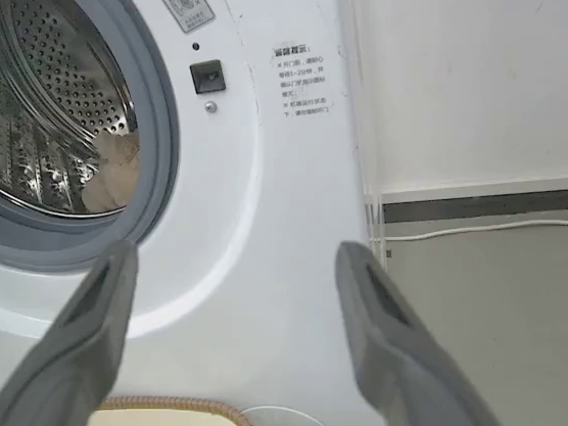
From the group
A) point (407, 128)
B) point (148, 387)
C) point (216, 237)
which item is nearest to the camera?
point (216, 237)

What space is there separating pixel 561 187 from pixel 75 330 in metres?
0.96

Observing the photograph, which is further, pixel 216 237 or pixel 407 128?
pixel 407 128

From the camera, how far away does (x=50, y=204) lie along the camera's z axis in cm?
57.5

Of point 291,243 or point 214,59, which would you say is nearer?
point 214,59

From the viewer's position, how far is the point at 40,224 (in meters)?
0.54

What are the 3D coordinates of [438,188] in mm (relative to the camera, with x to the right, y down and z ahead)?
(274, -45, 949)

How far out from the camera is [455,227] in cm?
96.2

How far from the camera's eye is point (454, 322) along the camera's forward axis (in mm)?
770

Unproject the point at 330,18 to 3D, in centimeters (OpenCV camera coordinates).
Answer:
(2.6, -11.6, 30.6)

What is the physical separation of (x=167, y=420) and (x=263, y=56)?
40.3 cm

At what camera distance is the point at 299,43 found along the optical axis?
316mm

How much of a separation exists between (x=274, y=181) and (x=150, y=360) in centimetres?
25.5

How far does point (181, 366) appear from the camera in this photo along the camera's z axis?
0.50 metres

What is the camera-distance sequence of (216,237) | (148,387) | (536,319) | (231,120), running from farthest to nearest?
(536,319) → (148,387) → (216,237) → (231,120)

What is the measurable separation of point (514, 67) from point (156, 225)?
0.65m

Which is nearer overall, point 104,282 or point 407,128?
point 104,282

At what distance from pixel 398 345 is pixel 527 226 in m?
0.93

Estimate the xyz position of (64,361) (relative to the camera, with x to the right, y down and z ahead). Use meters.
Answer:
(-0.034, 0.023, 0.074)

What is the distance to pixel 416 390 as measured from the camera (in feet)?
0.26

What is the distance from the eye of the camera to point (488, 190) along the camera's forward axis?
0.93 meters

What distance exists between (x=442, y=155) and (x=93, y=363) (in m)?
0.90

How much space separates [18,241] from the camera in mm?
496
